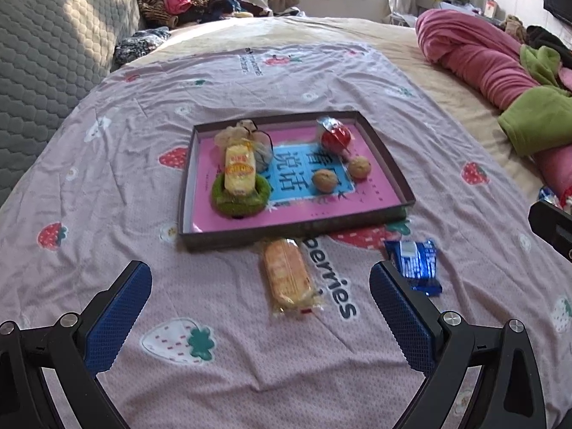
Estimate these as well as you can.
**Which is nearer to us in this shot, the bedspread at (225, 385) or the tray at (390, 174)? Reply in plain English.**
Between the bedspread at (225, 385) and the tray at (390, 174), the lens is nearest to the bedspread.

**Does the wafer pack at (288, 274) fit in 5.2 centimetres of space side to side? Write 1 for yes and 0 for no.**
1

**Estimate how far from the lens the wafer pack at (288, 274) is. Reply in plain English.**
The estimated depth of the wafer pack at (288, 274) from the camera is 26 centimetres.

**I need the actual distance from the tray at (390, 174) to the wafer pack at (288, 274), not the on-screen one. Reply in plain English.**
As the crow flies, the tray at (390, 174) to the wafer pack at (288, 274) is 23 centimetres.

